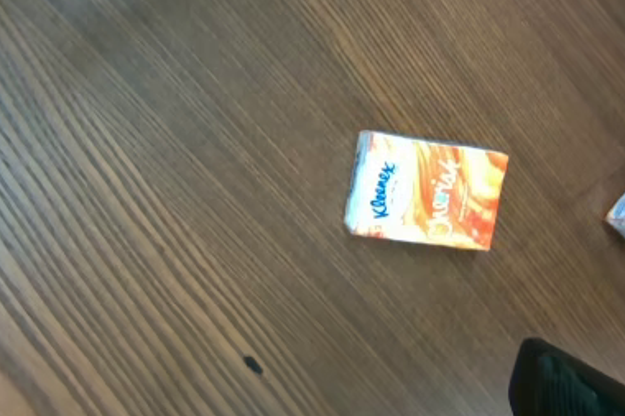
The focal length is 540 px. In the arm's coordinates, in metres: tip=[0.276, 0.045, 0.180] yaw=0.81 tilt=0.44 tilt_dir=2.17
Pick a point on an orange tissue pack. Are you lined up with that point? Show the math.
Orange tissue pack: pixel (426, 184)
Going straight down, the gripper lands at: (209, 232)
Offset right in the picture ≈ 0.106 m
Offset up in the picture ≈ 0.028 m
Picture right, in the arm's axes = (cos(yaw), sin(yaw)) = (cos(0.81), sin(0.81)) = (0.689, 0.724)
Picture up, in the arm's axes = (-sin(yaw), cos(yaw)) = (-0.724, 0.689)
Move = offset right × picture right + offset up × picture up = 0.106 × (0.689, 0.724) + 0.028 × (-0.724, 0.689) = (0.053, 0.096) m
Goal = tip + move = (0.276, 0.045) + (0.053, 0.096) = (0.329, 0.141) m
Length of the move = √(0.053² + 0.096²) = 0.110 m
Lined up (within 0.02 m)? 0.110 ≥ 0.02, so no
